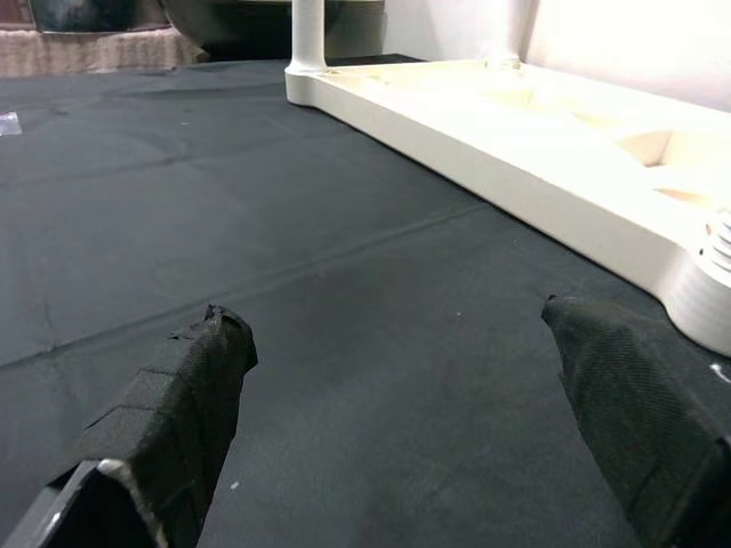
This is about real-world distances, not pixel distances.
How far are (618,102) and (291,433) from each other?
0.554 metres

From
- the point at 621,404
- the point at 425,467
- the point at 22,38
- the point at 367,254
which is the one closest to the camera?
the point at 621,404

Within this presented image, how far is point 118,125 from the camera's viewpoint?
43.1 cm

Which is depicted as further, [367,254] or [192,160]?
[192,160]

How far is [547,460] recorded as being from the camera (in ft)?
0.527

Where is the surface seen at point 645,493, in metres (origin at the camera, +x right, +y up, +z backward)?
(0.041, -0.033, -0.070)

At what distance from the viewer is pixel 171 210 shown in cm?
29.7

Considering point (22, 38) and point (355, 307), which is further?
point (22, 38)

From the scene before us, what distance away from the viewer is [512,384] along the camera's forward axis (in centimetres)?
19.0

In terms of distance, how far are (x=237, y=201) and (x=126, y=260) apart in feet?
0.291

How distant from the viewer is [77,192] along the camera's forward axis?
0.309m

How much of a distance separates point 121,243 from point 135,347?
0.092 meters

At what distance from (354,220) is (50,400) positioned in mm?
187

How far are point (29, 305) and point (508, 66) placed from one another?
665 mm

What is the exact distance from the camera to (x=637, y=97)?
542 millimetres

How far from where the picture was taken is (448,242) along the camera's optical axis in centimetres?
28.6

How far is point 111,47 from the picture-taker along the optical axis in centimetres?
95.5

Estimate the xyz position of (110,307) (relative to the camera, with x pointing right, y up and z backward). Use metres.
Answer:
(-0.121, -0.015, -0.212)

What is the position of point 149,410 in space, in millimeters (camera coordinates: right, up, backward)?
(-31, -19, -64)

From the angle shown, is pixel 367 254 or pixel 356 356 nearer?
pixel 356 356

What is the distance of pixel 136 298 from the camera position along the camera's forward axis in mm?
219

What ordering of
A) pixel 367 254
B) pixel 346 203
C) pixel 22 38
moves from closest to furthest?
pixel 367 254, pixel 346 203, pixel 22 38

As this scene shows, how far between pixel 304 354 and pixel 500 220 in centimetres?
18.2
